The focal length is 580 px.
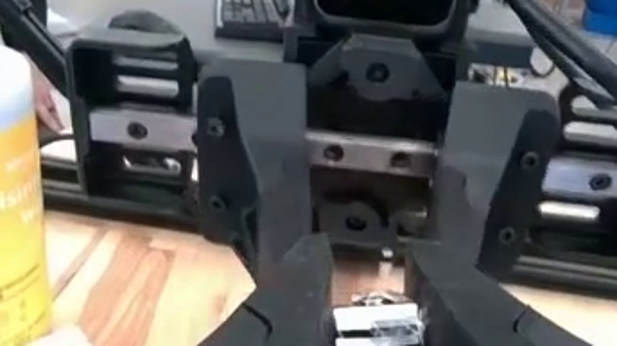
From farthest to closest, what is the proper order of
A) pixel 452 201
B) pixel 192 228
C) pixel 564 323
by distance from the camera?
1. pixel 192 228
2. pixel 564 323
3. pixel 452 201

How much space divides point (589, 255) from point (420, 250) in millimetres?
115

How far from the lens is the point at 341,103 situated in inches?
6.96

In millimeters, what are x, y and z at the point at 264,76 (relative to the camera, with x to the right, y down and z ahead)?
(-12, -26, 157)

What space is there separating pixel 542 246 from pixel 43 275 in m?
0.346

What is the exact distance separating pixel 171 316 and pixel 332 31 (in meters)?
0.360

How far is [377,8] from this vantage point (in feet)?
0.573

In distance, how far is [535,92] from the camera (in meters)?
0.154

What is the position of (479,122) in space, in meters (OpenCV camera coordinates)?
(0.046, -0.013, 0.154)

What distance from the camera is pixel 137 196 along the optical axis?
200mm

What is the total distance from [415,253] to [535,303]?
50.9 centimetres

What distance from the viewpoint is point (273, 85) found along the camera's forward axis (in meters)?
0.156

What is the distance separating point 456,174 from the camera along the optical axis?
0.155 m

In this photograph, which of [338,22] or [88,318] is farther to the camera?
[88,318]

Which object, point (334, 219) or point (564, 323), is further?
point (564, 323)

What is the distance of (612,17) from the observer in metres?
5.268

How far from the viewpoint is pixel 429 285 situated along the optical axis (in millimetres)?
84
